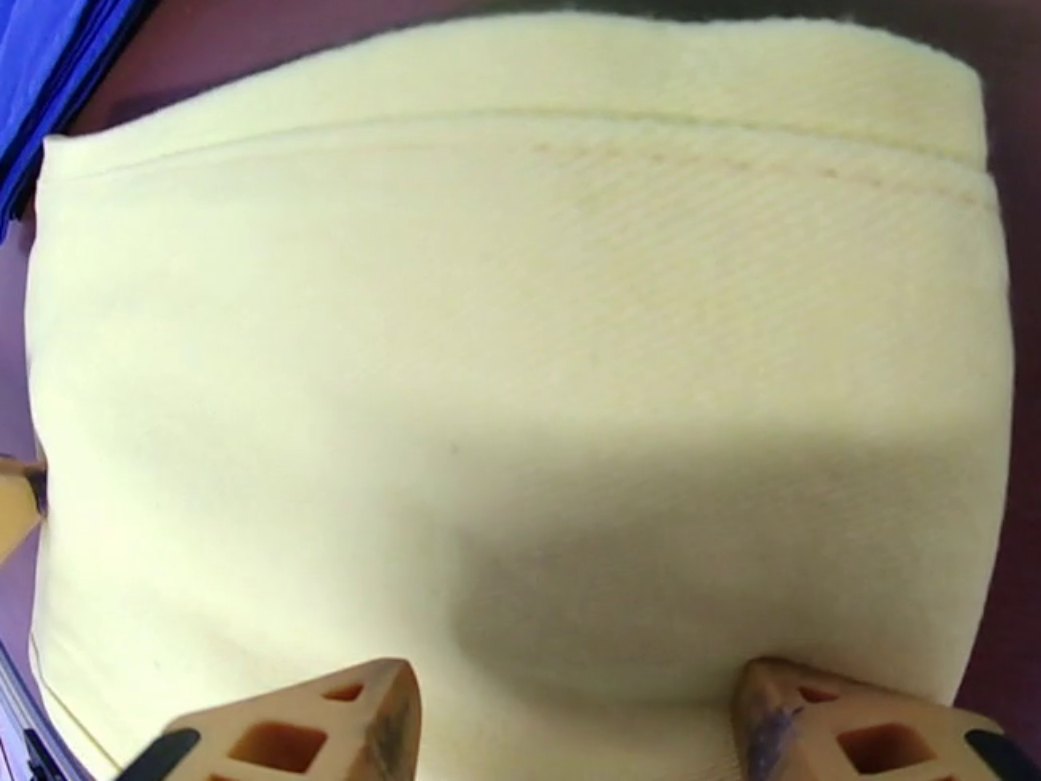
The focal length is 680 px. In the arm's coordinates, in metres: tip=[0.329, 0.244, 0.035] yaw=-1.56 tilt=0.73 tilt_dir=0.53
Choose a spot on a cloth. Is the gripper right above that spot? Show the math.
Cloth: pixel (558, 361)
Where the gripper would land: (636, 658)
Offset right in the picture: about -0.012 m
Offset up in the picture: about 0.046 m
Picture right, in the arm's axes = (cos(yaw), sin(yaw)) = (cos(-1.56), sin(-1.56)) = (0.011, -1.000)
Picture up, in the arm's axes = (-sin(yaw), cos(yaw)) = (1.000, 0.011)
Move = offset right * picture right + offset up * picture up = -0.012 * (0.011, -1.000) + 0.046 * (1.000, 0.011) = (0.046, 0.013) m
Goal = tip + move = (0.329, 0.244) + (0.046, 0.013) = (0.375, 0.257) m
Distance to move = sqrt(0.046^2 + 0.013^2) = 0.048 m
Lined up (within 0.02 m)? 0.048 >= 0.02, so no
